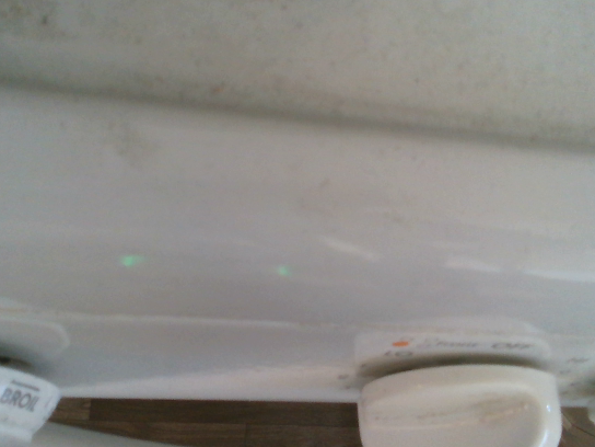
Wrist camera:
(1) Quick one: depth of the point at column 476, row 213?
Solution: Approx. 4.4in.
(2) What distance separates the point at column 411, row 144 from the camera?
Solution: Approx. 4.3in.
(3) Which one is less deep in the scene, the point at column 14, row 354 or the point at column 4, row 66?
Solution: The point at column 4, row 66.
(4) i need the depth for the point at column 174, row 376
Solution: Approx. 6.5in.
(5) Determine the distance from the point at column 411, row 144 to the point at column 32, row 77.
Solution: Approx. 2.4in.
